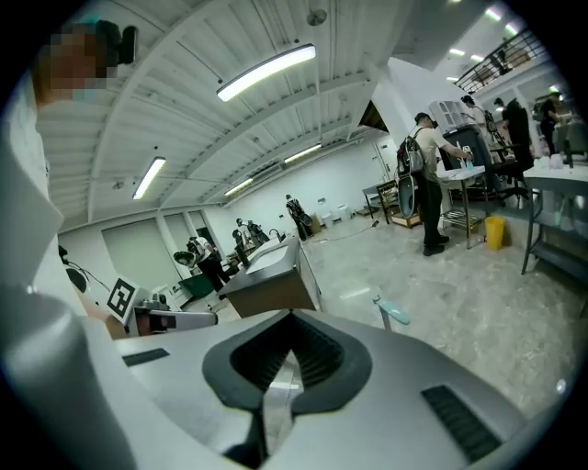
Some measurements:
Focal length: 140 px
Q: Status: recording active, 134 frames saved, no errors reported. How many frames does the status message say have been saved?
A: The status message says 134 frames have been saved.
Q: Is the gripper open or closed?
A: I can't clearly tell from this view whether the gripper is open or closed.
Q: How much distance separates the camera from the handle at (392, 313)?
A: approximately 0.26 m
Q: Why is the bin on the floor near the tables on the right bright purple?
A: It's yellow, not purple.
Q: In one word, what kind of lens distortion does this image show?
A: Fisheye
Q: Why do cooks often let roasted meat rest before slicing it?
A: Resting helps the meat hold on to more of its juices when it is cut.
